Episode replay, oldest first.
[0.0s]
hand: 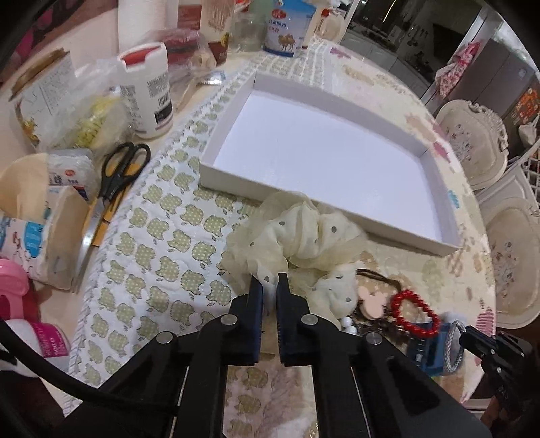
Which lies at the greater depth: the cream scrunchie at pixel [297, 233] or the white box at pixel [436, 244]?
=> the white box
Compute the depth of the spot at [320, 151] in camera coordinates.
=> 23.7cm
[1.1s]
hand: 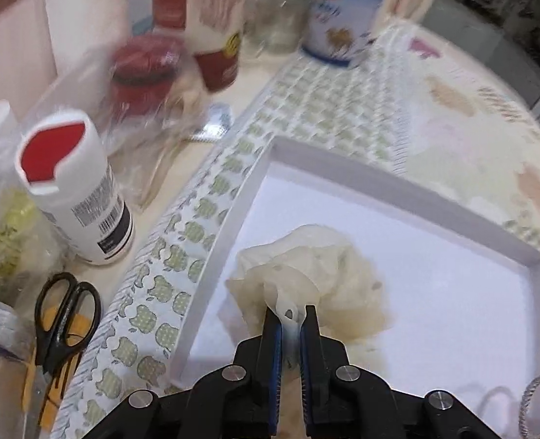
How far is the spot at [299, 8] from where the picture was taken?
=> 35.8cm
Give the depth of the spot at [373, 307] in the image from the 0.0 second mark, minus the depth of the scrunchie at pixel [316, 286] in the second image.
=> 2.1cm
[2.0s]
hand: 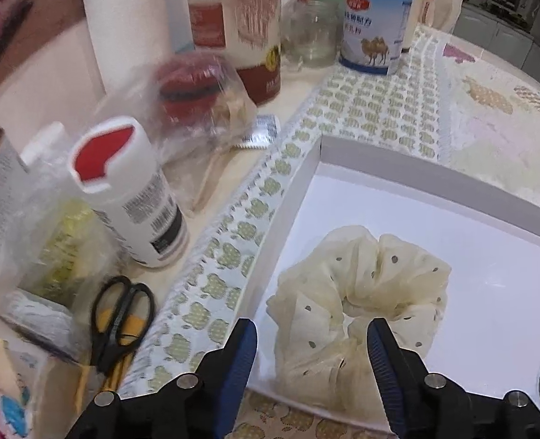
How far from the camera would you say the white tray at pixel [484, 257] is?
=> 19.8cm
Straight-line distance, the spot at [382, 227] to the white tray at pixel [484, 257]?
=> 9.8cm
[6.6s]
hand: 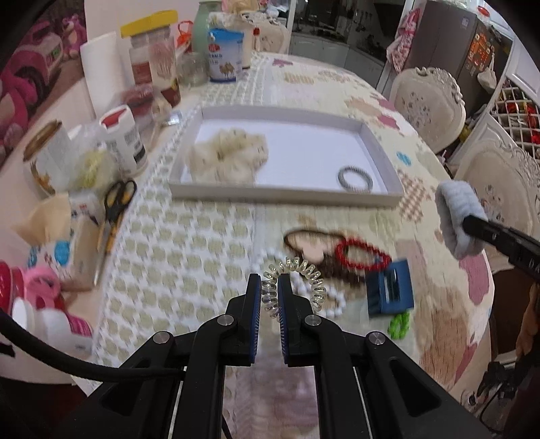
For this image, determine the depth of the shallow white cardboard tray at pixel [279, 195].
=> 25.6cm
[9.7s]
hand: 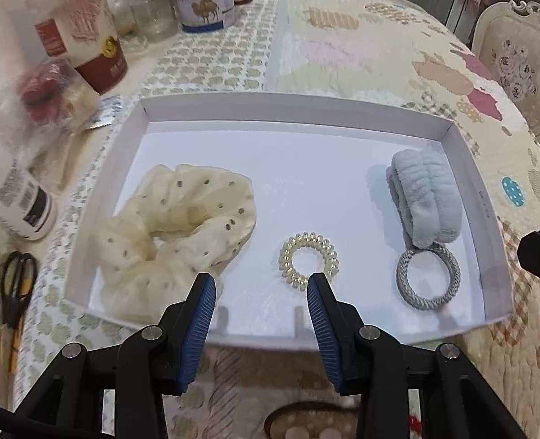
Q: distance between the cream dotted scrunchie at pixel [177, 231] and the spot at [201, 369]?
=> 9.7cm
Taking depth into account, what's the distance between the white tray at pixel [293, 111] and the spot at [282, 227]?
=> 11.9cm
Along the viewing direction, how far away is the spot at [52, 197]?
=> 21.6cm
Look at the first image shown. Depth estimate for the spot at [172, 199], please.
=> 17.1cm
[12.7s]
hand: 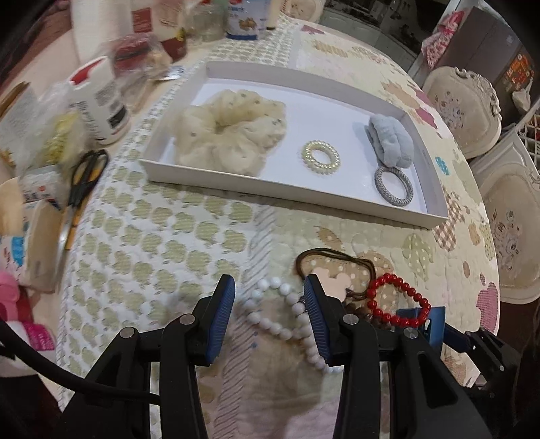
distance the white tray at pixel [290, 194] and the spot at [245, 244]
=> 5.6cm
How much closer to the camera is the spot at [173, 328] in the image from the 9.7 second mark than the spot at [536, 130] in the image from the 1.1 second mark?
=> 41.2cm
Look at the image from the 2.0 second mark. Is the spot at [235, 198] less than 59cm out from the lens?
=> yes
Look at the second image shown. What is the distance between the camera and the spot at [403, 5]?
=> 41.3cm
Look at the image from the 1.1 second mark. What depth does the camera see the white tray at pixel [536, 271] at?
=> 24.3cm
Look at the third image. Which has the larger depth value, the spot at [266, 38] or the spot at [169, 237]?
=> the spot at [266, 38]
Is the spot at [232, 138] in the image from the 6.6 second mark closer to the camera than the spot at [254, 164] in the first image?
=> no
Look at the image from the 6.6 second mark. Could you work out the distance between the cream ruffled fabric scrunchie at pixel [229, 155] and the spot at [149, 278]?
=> 18.5cm
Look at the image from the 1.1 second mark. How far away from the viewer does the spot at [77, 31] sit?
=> 19.2cm
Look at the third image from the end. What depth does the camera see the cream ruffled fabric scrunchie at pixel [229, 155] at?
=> 26.3cm
